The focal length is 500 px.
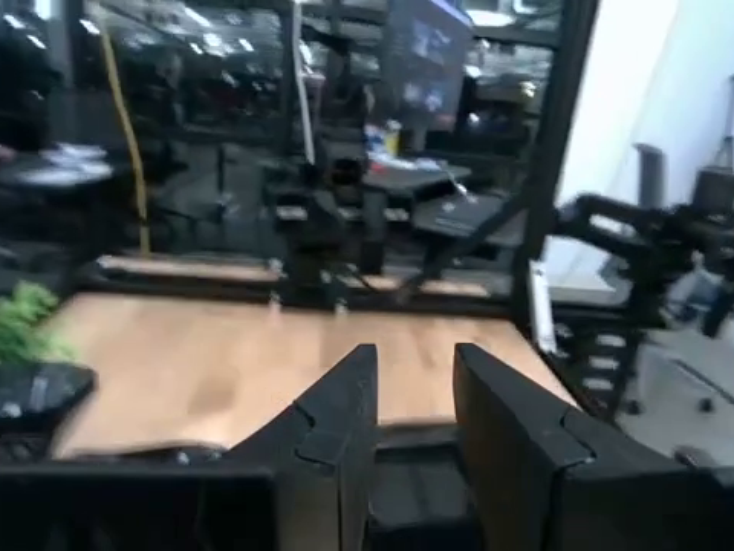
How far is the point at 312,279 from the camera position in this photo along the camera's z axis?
0.797m

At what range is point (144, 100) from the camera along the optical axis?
3.265m

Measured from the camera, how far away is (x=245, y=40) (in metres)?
3.271

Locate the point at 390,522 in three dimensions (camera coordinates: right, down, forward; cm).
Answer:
(1.9, 19.8, 39.3)

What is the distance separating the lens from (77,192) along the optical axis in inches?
74.72

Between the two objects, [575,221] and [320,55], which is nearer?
[575,221]

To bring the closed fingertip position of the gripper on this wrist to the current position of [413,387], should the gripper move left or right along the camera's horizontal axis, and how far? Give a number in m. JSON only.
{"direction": "right", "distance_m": 0.045}

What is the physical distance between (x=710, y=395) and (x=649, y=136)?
1350 millimetres

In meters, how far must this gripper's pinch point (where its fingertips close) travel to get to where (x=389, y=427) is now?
0.430

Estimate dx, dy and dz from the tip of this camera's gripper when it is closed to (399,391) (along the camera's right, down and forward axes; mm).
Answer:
(28, 118, 482)

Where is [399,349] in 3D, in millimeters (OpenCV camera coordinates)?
(46, 104, 693)

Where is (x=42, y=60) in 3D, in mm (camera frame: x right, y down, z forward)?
(-1947, -1287, 2972)

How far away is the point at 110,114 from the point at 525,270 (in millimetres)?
2772

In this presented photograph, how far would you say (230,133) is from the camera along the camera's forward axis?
3427mm

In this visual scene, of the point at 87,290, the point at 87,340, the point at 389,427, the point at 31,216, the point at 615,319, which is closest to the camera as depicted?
the point at 389,427

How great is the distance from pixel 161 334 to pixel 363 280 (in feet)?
1.160

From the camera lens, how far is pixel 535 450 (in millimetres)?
64

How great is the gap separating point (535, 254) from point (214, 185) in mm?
3048

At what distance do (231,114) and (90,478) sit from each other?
3649 millimetres

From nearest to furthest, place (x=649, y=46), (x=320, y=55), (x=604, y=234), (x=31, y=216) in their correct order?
(x=604, y=234) < (x=320, y=55) < (x=649, y=46) < (x=31, y=216)

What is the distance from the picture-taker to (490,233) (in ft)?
2.971

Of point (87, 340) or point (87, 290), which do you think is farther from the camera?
point (87, 290)

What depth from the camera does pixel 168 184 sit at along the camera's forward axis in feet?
11.349

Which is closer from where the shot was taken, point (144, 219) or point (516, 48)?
point (516, 48)

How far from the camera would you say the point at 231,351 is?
0.634m

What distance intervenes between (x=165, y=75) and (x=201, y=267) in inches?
112.26

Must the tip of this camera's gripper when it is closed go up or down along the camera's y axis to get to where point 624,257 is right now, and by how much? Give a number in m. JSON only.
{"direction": "up", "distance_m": 0.055}
